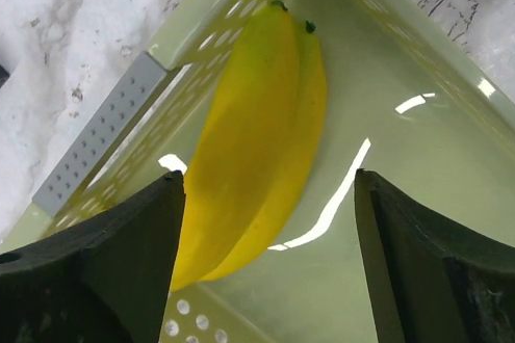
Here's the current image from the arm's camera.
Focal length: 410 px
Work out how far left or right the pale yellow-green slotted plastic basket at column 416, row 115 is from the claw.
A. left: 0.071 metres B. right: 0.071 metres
B
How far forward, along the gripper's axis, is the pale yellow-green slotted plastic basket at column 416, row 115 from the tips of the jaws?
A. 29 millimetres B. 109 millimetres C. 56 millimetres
C
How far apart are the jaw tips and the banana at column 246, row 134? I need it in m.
0.021 metres.
